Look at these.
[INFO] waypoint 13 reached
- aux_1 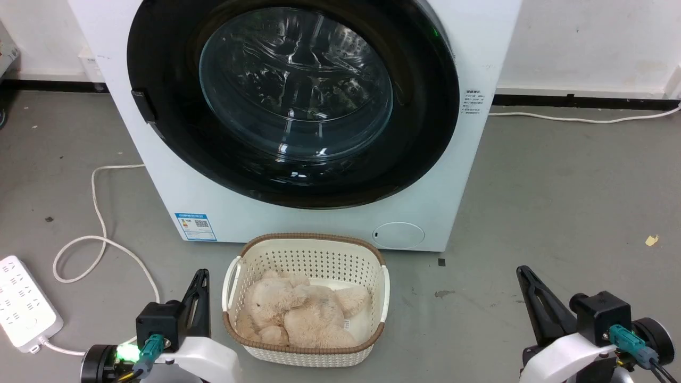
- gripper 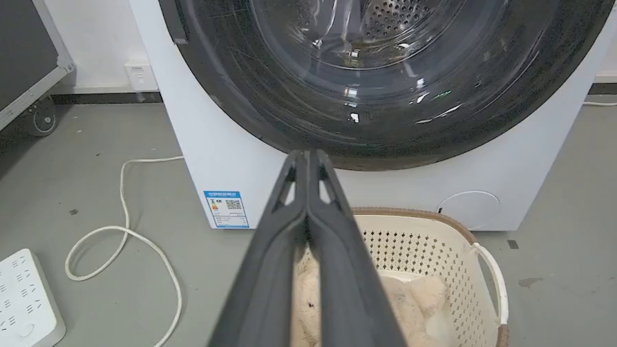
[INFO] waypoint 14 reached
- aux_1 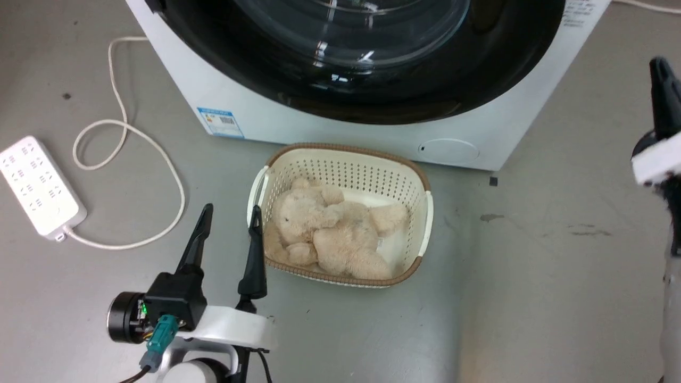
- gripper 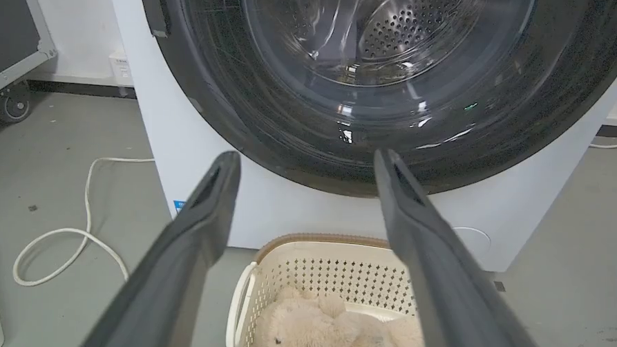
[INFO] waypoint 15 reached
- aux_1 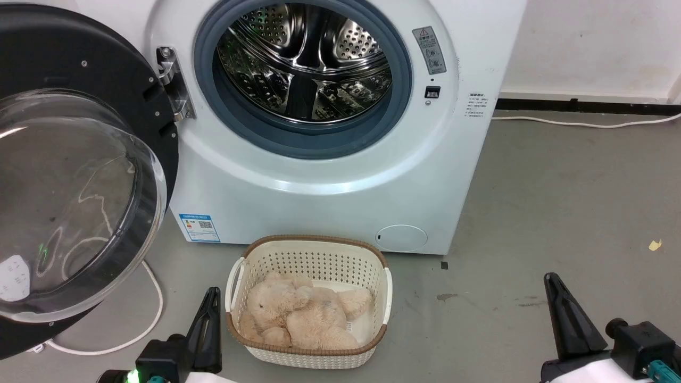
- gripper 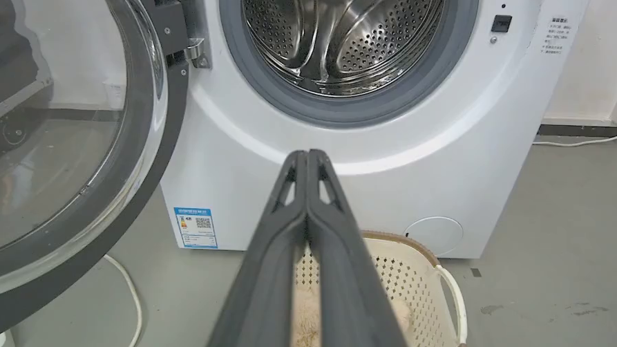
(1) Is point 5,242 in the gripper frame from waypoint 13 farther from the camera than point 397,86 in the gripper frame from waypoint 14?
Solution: Yes.
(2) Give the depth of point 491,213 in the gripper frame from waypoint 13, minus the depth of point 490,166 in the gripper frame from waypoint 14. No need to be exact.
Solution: 21 centimetres.
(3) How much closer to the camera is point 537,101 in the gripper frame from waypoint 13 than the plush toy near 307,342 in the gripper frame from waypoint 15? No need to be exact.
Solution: 9 centimetres.
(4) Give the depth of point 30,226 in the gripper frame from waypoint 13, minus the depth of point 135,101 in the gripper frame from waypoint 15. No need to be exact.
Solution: 45 centimetres.
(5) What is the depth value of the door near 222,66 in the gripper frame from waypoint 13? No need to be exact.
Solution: Roughly 42 centimetres.
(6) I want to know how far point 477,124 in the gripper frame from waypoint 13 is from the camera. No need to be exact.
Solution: Roughly 43 centimetres.
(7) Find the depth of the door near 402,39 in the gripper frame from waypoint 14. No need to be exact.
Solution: Roughly 40 centimetres.
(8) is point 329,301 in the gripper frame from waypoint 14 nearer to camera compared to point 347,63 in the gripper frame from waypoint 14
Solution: No.
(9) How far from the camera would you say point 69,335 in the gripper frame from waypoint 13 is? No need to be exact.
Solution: Roughly 61 centimetres.
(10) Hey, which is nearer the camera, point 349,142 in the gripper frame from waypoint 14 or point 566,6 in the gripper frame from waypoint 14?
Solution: Point 566,6 in the gripper frame from waypoint 14.
